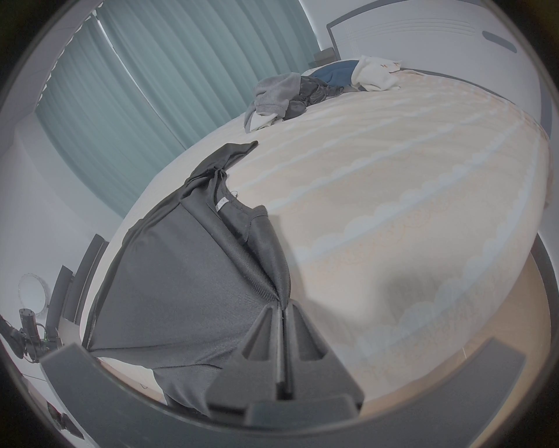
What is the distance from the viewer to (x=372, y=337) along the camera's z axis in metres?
0.069

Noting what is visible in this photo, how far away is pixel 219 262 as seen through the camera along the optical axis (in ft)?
0.472

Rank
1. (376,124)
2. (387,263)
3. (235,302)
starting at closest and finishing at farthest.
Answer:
(387,263)
(235,302)
(376,124)

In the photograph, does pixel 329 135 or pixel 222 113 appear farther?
pixel 222 113

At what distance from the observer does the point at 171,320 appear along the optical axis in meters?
0.120

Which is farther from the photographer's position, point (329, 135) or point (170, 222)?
point (170, 222)

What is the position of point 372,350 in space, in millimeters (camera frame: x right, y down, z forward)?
(56, 76, 65)

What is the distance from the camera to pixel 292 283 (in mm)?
110

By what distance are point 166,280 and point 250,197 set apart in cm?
15.7

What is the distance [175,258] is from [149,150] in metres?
1.898

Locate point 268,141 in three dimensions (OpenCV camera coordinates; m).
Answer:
(-0.023, -0.184, 0.308)

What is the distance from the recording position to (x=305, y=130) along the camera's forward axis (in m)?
0.273

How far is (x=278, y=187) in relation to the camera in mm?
192

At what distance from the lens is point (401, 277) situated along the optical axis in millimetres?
80

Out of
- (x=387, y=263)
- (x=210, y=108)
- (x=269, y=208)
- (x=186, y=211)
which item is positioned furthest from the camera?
(x=210, y=108)

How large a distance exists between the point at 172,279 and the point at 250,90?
1.653m

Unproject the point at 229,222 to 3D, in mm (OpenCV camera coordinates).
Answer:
(-57, -3, 170)

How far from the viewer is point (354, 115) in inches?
9.43

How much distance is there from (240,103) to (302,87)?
118.8 cm

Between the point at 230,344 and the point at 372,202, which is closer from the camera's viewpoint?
the point at 230,344

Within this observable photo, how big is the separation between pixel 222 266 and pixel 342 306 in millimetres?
112

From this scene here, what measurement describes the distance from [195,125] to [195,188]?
1503 mm

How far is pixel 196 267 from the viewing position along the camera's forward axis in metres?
0.154
